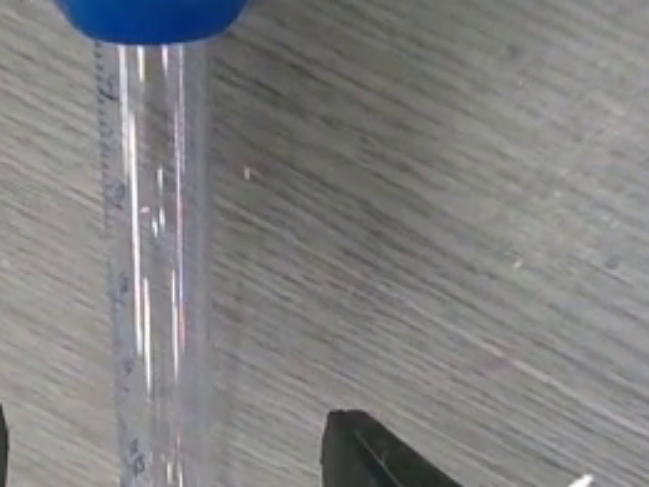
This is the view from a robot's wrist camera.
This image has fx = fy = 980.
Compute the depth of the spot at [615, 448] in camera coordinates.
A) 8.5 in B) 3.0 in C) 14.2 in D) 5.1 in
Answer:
A
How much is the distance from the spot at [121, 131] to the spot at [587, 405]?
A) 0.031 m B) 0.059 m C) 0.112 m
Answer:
C
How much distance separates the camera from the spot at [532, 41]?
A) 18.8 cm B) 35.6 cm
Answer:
A
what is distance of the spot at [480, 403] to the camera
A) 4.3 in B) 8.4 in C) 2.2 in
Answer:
B
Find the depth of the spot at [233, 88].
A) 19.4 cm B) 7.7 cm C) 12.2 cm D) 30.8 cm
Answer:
A
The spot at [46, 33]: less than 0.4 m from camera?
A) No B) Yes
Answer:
B
